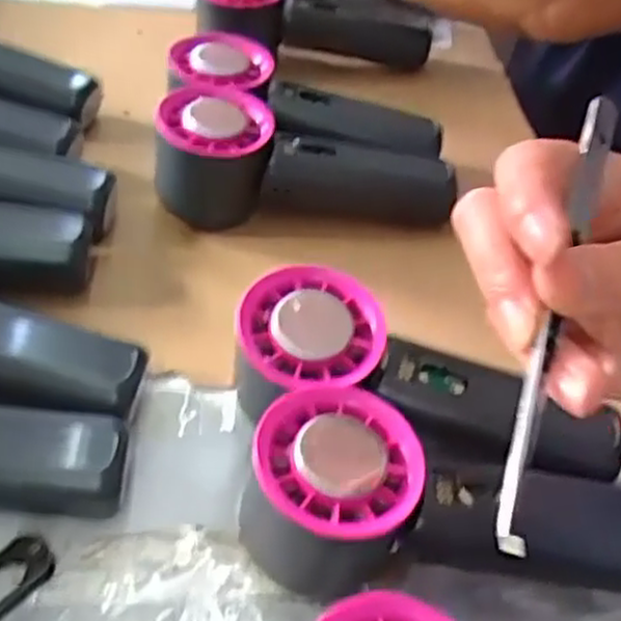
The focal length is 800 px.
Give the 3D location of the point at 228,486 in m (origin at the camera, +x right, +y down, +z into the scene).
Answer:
(-0.032, 0.068, 0.314)

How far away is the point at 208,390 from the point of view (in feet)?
1.138

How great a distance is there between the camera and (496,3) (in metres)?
0.470

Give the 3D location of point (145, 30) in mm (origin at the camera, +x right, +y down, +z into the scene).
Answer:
(-120, -204, 572)

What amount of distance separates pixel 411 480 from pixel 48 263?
7.69 inches

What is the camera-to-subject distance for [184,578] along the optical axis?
0.953ft

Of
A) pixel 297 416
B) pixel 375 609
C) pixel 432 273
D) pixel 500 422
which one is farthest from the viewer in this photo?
pixel 432 273

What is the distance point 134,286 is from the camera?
38.1 centimetres

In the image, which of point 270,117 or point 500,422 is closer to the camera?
point 500,422

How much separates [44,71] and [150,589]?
0.987 feet

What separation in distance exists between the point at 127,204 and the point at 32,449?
0.562ft

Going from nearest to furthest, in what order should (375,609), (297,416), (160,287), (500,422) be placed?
1. (375,609)
2. (297,416)
3. (500,422)
4. (160,287)

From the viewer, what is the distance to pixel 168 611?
0.283 meters

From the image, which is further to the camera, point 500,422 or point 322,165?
point 322,165

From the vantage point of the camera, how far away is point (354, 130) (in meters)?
0.431

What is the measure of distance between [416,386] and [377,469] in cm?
5.5

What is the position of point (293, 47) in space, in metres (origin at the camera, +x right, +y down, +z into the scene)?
(-0.011, -0.176, 0.523)

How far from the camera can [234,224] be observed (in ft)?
1.366

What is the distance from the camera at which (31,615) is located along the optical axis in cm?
27.8

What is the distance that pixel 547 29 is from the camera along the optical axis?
0.478 meters

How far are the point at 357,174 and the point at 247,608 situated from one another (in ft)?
0.724

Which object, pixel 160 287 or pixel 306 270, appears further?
pixel 160 287

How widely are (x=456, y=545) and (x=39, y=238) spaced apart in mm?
224
